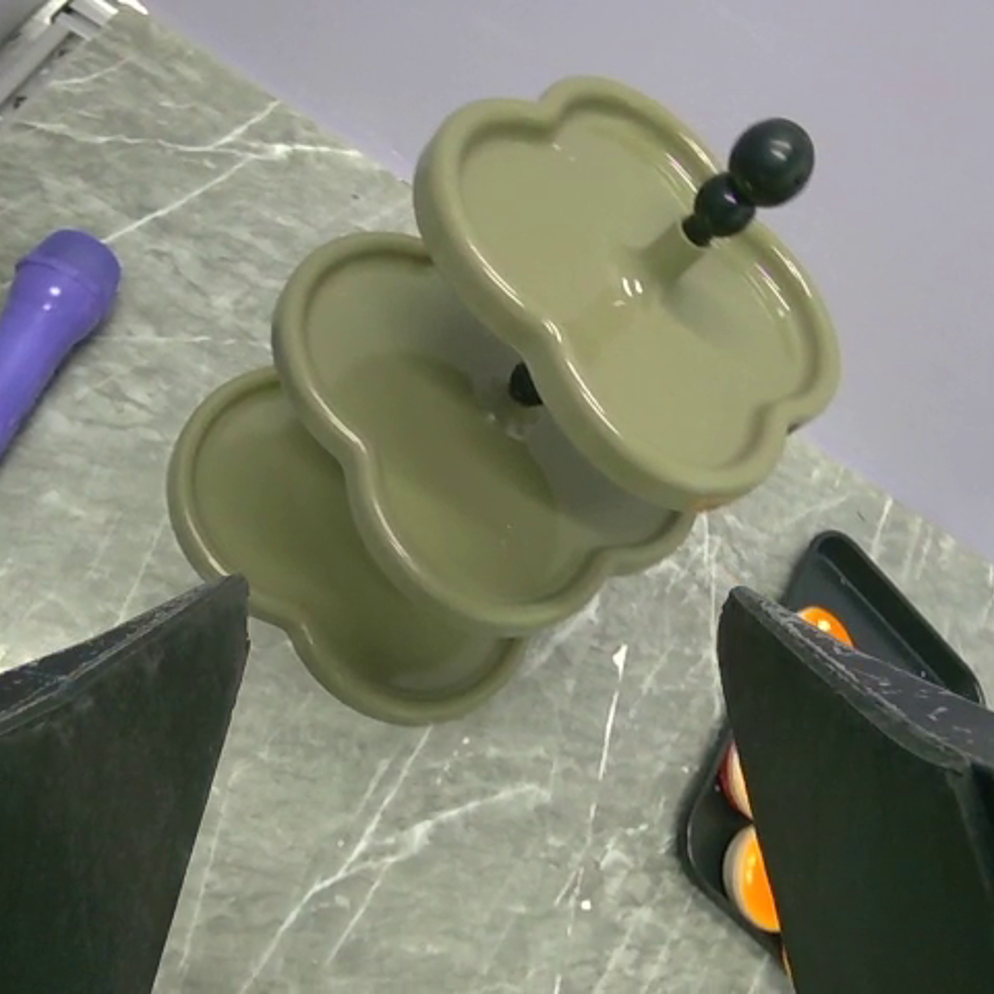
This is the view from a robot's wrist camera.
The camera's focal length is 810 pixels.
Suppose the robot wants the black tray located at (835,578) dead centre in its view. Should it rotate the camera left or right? right
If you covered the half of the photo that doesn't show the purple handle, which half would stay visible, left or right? left
